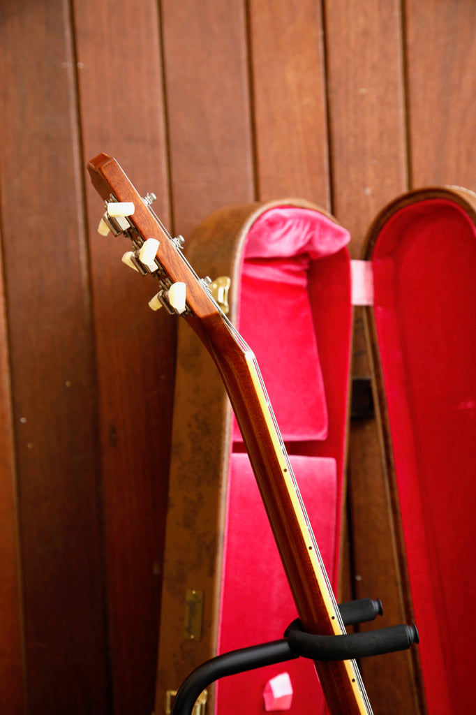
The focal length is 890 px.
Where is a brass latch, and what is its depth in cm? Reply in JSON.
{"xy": [192, 614], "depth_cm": 84.5}
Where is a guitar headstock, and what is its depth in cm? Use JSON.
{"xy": [149, 242], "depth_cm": 64.8}
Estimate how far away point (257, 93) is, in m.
1.055
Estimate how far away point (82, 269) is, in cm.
102.3
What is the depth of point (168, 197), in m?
1.040
